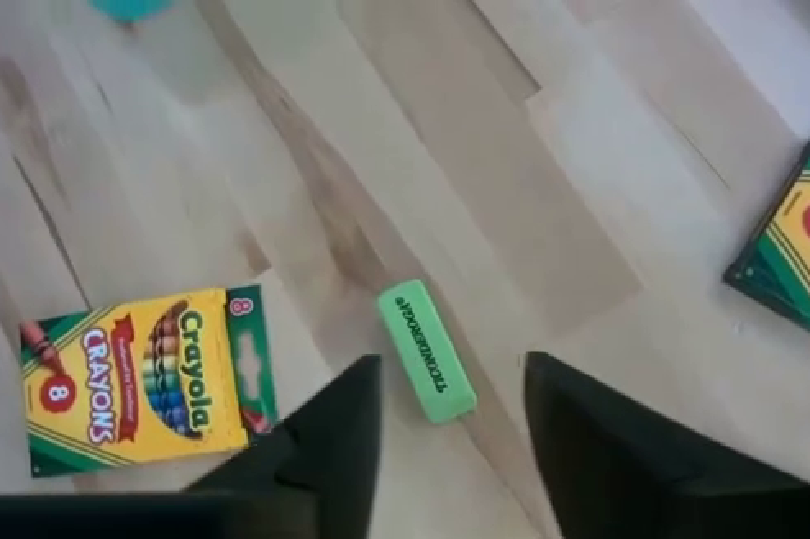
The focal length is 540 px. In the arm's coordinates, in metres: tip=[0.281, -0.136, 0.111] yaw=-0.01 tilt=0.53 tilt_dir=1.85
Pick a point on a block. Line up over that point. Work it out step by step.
Block: pixel (427, 351)
Spot straight below the gripper: (483, 377)
Error right in the picture ≈ -0.022 m
Error up in the picture ≈ 0.011 m
Picture right, in the arm's axes = (cos(yaw), sin(yaw)) = (cos(-0.01), sin(-0.01)) = (1.000, -0.010)
Picture up, in the arm's axes = (-sin(yaw), cos(yaw)) = (0.010, 1.000)
Move = error right × picture right + error up × picture up = -0.022 × (1.000, -0.010) + 0.011 × (0.010, 1.000) = (-0.022, 0.011) m
Goal = tip + move = (0.281, -0.136) + (-0.022, 0.011) = (0.259, -0.125) m
Distance to move = √((-0.022)² + 0.011²) = 0.025 m
Lined up to begin with (within 0.02 m)? 0.025 ≥ 0.02, so no
